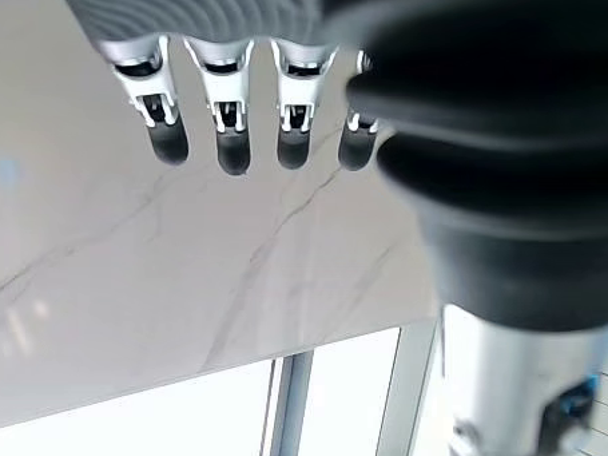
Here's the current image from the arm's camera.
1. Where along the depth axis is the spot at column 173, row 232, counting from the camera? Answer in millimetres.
Maybe 910 millimetres.
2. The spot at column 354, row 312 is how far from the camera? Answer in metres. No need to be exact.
Looks like 1.39 metres.
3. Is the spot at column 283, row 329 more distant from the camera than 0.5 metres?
Yes
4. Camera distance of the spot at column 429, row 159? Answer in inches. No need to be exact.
Around 3 inches.
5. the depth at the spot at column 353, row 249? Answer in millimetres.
The camera is 1315 millimetres from the spot at column 353, row 249.
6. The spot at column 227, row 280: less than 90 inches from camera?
Yes
